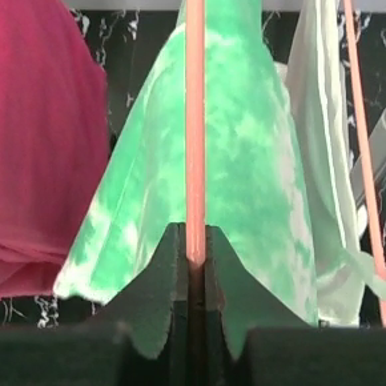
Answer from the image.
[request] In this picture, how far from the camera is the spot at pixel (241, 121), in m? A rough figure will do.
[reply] About 0.22 metres
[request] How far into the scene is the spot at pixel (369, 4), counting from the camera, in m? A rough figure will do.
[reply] About 0.64 metres
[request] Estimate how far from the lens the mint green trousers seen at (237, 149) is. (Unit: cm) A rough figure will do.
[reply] About 21 centimetres
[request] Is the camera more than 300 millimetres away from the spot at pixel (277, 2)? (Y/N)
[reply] Y
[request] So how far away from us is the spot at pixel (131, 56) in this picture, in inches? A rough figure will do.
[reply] About 26 inches
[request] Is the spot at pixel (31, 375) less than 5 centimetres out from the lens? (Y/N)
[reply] Y
